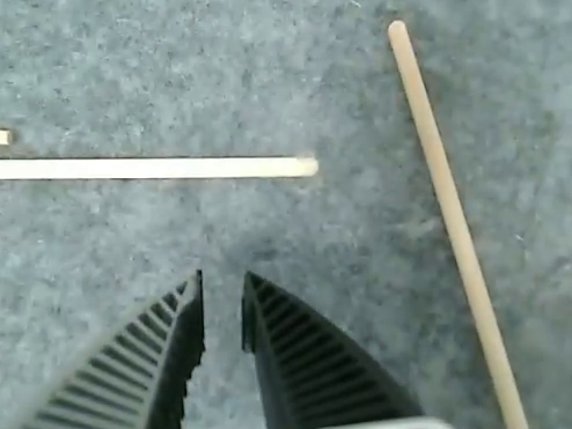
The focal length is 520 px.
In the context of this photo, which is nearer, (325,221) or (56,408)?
(56,408)

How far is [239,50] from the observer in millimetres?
182

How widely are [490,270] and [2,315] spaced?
0.165m

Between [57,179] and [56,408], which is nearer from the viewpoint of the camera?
[56,408]

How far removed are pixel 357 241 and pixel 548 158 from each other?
72 mm

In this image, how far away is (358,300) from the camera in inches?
7.08

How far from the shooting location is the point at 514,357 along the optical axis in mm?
182

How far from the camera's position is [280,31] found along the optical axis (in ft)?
0.602

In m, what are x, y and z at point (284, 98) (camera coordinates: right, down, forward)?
(-0.001, -0.040, 0.182)

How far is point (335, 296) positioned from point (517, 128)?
0.086m

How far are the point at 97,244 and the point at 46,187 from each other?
2.6 cm

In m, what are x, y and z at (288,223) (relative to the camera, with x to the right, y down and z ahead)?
(0.001, 0.003, 0.179)

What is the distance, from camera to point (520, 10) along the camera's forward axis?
0.188 metres

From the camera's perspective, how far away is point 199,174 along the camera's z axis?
17.7 cm

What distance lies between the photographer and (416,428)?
79mm

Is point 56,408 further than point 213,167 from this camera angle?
No

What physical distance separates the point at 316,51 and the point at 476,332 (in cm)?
11.1

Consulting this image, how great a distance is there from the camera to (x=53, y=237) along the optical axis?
17.3 cm

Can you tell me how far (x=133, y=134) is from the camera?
0.178m

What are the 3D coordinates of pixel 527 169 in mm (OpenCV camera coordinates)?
(83, -16, 186)

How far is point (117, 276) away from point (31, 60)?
81mm
